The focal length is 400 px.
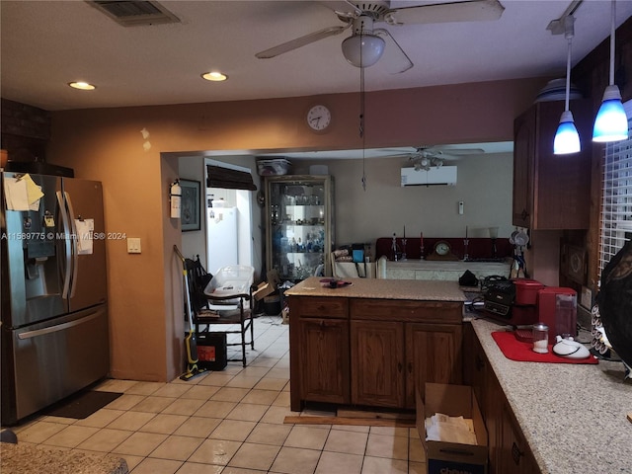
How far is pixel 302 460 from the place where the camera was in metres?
2.38

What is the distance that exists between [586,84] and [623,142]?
1.73 ft

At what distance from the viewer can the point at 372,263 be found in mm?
5656

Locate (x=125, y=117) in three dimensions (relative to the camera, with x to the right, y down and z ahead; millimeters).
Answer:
(-1610, -1016, 3418)

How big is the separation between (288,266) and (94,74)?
4.07 m

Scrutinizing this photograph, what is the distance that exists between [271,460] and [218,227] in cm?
329

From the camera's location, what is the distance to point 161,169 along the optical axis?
3.41 m

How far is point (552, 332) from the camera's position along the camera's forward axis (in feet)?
6.67

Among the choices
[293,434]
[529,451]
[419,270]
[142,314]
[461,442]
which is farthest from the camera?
[419,270]

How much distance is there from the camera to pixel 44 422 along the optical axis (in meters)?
2.85

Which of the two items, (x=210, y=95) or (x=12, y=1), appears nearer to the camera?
(x=12, y=1)

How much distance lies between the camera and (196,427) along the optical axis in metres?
2.77

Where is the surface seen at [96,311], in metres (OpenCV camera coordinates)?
(-1.85, 0.63, 3.40)

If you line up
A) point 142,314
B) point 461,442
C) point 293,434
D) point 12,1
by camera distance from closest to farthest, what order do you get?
point 12,1 < point 461,442 < point 293,434 < point 142,314

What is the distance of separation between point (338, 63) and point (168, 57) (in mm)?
988

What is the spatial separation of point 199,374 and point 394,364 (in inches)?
73.6

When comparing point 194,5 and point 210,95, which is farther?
point 210,95

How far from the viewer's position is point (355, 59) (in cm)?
167

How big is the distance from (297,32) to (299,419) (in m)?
2.45

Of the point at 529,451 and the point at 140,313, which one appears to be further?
the point at 140,313

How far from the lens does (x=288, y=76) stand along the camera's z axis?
2652 millimetres

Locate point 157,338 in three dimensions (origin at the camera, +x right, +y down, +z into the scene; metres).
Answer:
(-1.37, 0.87, 3.48)

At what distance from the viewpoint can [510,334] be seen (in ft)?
7.02
